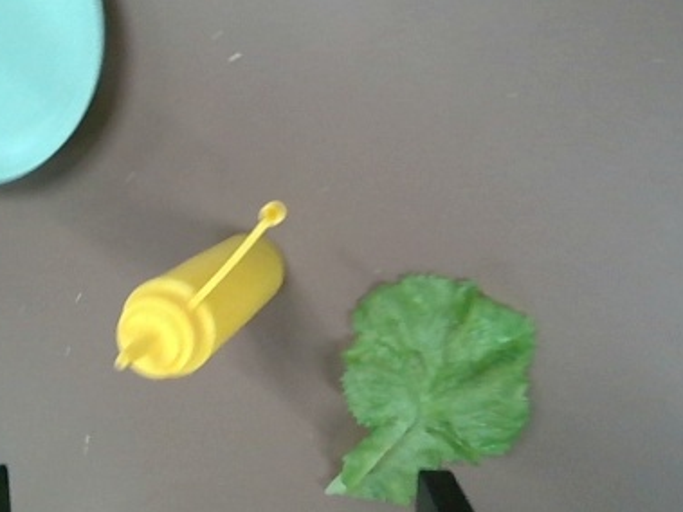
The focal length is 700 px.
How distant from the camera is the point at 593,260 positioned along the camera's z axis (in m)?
0.42

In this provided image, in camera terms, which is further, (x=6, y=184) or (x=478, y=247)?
(x=6, y=184)

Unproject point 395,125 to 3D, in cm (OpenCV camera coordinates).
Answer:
(3.2, -7.9, 42.5)

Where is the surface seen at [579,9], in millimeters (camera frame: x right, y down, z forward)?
(131, -137, 397)

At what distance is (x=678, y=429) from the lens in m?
0.43

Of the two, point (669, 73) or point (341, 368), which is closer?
point (669, 73)

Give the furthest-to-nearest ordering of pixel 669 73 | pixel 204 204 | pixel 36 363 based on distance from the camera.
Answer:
1. pixel 36 363
2. pixel 204 204
3. pixel 669 73

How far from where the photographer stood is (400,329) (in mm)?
439

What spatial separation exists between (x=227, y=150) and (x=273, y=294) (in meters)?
0.10

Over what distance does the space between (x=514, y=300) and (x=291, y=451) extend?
7.06 inches

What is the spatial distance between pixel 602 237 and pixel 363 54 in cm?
17.5

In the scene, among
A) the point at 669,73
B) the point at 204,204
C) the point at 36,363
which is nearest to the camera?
the point at 669,73

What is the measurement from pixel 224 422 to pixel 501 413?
0.18 metres

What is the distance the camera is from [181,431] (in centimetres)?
48.8

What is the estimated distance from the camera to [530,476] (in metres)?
0.45

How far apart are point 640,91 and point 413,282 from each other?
0.17 m

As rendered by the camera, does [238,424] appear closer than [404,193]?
No

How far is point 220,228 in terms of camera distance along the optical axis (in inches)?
17.88

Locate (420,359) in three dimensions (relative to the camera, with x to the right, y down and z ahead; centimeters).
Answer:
(4.7, 6.3, 43.8)

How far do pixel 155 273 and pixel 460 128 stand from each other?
0.22 meters

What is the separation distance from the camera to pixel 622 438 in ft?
1.44

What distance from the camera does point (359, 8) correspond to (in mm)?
414

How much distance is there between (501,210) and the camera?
0.42 metres
